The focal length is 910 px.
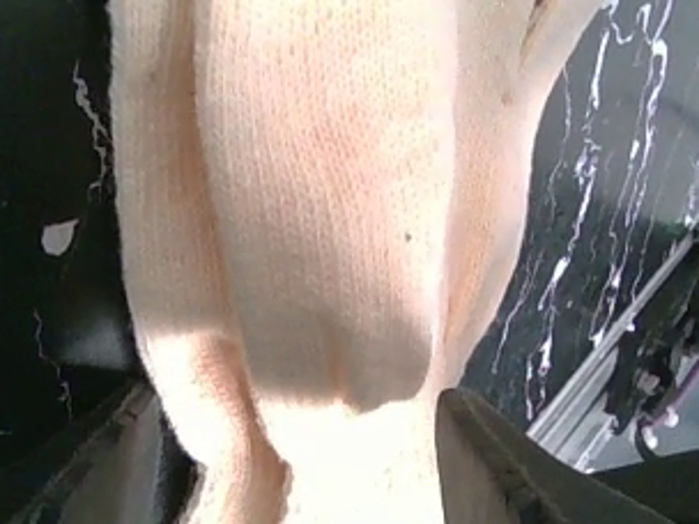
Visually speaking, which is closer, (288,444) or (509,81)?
(288,444)

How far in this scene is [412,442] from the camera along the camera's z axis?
172mm

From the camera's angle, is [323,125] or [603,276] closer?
[323,125]

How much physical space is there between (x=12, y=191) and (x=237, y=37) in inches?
1.37

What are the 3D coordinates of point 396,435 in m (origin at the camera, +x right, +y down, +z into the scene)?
(0.009, 0.032, 0.166)

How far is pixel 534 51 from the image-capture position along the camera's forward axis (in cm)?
18.6

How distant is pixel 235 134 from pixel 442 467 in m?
0.060

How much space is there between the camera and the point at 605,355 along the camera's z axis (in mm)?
423

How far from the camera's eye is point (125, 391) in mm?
137

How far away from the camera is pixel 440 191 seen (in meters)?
0.144

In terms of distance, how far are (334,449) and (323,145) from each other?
57 millimetres

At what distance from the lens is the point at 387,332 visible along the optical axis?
5.61 inches

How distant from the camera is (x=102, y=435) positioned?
0.374 feet

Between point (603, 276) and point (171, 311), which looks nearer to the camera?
point (171, 311)

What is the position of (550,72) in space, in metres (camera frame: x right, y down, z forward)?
(0.043, -0.040, 0.196)

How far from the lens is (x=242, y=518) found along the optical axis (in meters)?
0.167

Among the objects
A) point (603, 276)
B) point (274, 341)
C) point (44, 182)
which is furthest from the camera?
point (603, 276)

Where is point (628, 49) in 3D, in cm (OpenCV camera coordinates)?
(8.6, -6.6, 28.6)

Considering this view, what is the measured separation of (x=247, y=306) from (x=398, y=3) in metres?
0.050

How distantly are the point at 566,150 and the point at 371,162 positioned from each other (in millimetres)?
156

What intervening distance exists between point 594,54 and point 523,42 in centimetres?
9.1

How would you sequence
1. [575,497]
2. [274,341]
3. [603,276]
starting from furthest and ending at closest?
[603,276] > [274,341] > [575,497]

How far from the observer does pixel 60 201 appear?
12.0 cm
